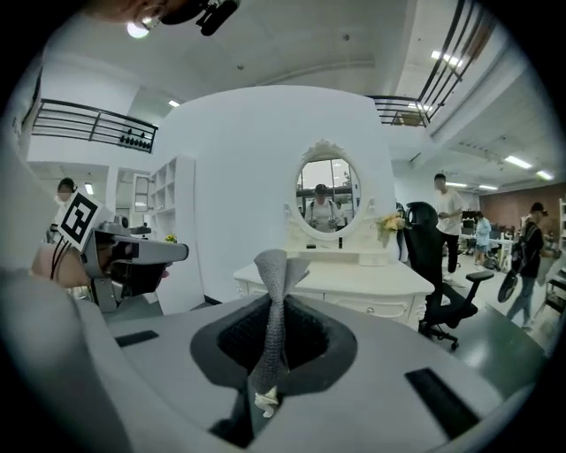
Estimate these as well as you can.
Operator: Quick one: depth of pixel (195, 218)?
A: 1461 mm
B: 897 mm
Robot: A
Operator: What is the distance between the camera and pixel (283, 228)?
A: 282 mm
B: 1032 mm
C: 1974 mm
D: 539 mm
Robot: B
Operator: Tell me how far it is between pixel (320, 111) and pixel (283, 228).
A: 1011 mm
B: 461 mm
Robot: A
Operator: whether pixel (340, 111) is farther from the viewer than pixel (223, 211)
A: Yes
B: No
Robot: B
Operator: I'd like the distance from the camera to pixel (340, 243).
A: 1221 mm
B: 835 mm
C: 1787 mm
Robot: B
